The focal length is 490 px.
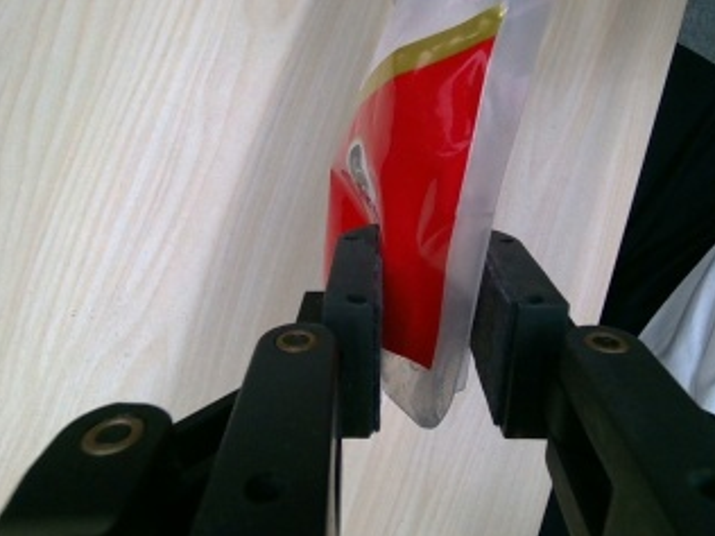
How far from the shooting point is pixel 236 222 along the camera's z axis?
0.952 feet

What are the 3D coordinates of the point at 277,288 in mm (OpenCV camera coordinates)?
(-46, 12, 286)

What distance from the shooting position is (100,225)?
0.949 feet

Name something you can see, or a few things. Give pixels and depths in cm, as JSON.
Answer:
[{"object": "pouch", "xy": [424, 166], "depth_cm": 8.7}]

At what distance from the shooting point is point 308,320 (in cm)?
9.2

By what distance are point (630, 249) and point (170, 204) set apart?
33.2 cm

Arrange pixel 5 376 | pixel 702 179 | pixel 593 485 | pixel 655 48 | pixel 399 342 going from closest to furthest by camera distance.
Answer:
pixel 593 485 < pixel 399 342 < pixel 5 376 < pixel 655 48 < pixel 702 179

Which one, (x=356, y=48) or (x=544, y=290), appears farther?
(x=356, y=48)

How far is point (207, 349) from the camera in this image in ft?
0.926

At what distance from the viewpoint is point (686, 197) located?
0.366m

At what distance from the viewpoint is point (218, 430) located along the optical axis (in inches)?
2.81

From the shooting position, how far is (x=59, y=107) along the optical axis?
0.296 m

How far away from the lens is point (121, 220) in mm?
289

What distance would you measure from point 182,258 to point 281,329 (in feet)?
0.741

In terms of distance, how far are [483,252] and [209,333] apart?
0.224 m

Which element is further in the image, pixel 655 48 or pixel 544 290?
pixel 655 48

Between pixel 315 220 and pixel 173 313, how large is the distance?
0.314 ft

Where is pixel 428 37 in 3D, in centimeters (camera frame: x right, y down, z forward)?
(1.3, -4.0, 8.5)
